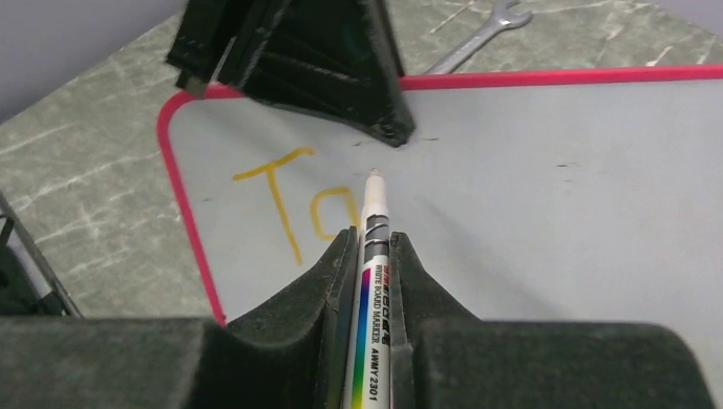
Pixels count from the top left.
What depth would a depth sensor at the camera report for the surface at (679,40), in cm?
~50.7 centimetres.
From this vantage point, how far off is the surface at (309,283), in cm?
~10.1 centimetres.
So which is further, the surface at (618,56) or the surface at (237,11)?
The surface at (618,56).
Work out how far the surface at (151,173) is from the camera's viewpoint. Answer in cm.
~50.2 centimetres.
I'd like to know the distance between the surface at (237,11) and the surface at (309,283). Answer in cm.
~10.2 centimetres.
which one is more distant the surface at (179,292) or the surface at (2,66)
The surface at (2,66).
